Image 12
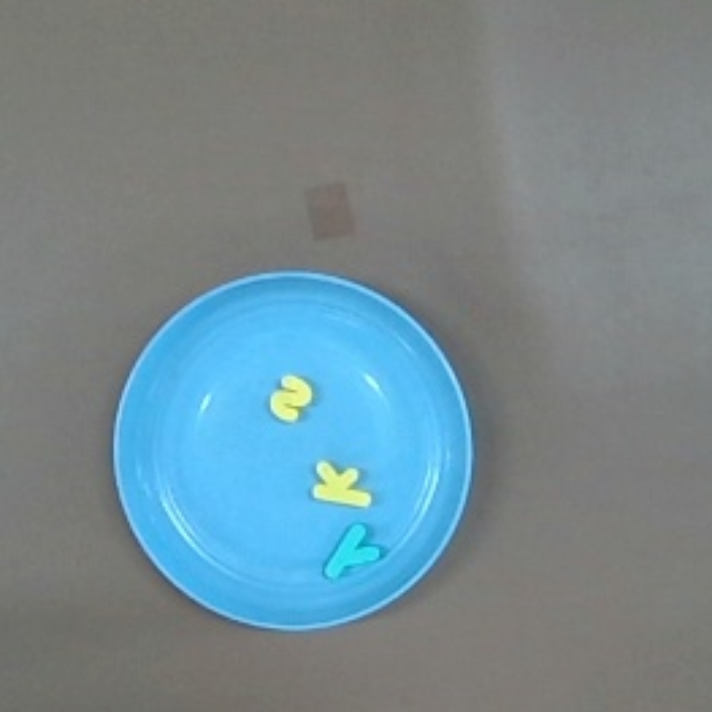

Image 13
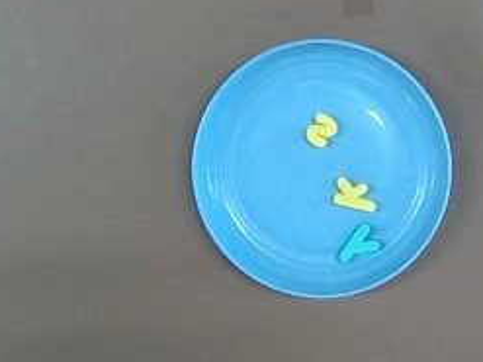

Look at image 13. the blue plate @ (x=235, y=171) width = 20.0 centimeters
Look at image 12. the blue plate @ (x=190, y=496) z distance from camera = 59.7 centimeters
